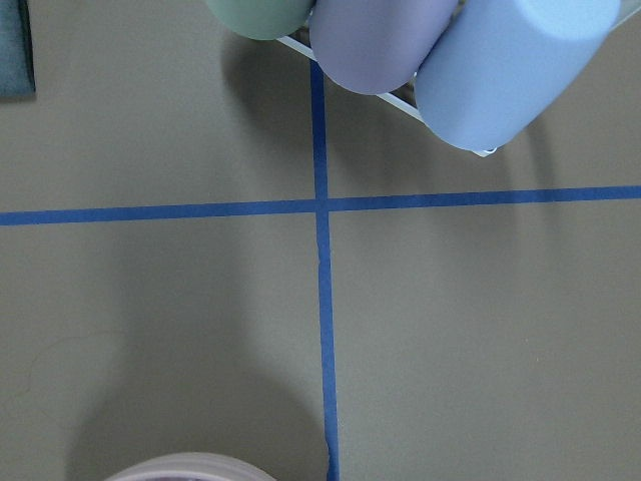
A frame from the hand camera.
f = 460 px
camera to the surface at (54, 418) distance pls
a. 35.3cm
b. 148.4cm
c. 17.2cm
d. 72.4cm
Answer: a. 35.3cm
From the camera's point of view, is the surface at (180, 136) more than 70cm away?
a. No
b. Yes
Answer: a. No
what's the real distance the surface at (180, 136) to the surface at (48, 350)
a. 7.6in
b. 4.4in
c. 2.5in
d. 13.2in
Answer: a. 7.6in
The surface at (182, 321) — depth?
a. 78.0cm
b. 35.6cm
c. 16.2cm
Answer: b. 35.6cm
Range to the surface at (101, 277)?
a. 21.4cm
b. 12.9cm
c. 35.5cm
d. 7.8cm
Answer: c. 35.5cm
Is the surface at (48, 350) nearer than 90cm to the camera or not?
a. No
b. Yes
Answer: b. Yes
